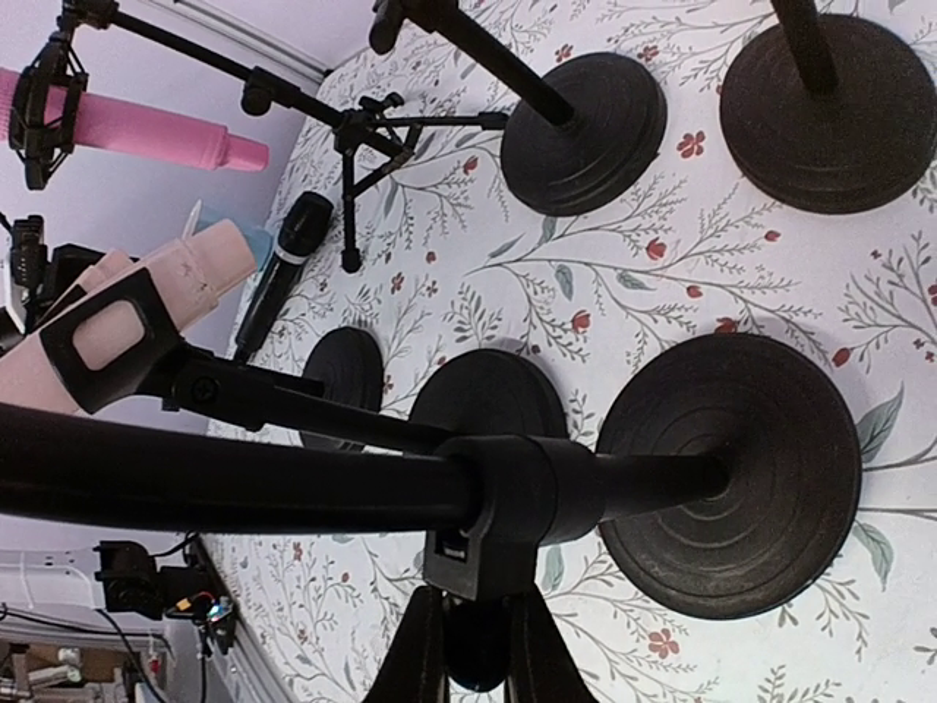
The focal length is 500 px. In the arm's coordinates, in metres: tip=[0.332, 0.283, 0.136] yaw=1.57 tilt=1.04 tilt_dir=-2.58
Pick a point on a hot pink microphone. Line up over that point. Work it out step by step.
Hot pink microphone: at (114, 125)
Going straight down, the gripper lands at: (674, 558)
Gap right in the picture ≈ -0.191 m
Gap up in the picture ≈ 0.226 m
Picture right, in the arm's axes = (cos(yaw), sin(yaw)) = (cos(1.57), sin(1.57)) = (0.001, 1.000)
Picture up, in the arm's axes = (-sin(yaw), cos(yaw)) = (-1.000, 0.001)
Move = gap right × picture right + gap up × picture up = -0.191 × (0.001, 1.000) + 0.226 × (-1.000, 0.001) = (-0.226, -0.191) m
Target = tip + move = (0.332, 0.283) + (-0.226, -0.191) = (0.106, 0.092) m
Length of the move = √((-0.226)² + (-0.191)²) = 0.296 m
Lined up already (within 0.02 m)? 0.296 ≥ 0.02, so no
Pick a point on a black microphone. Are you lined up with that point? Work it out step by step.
Black microphone: at (303, 230)
Going straight down, the gripper lands at: (674, 558)
Gap right in the picture ≈ -0.316 m
Gap up in the picture ≈ 0.301 m
Picture right, in the arm's axes = (cos(yaw), sin(yaw)) = (cos(1.57), sin(1.57)) = (0.001, 1.000)
Picture up, in the arm's axes = (-sin(yaw), cos(yaw)) = (-1.000, 0.001)
Move = gap right × picture right + gap up × picture up = -0.316 × (0.001, 1.000) + 0.301 × (-1.000, 0.001) = (-0.301, -0.316) m
Target = tip + move = (0.332, 0.283) + (-0.301, -0.316) = (0.031, -0.033) m
Length of the move = √((-0.301)² + (-0.316)²) = 0.436 m
Lined up (within 0.02 m)? 0.436 ≥ 0.02, so no
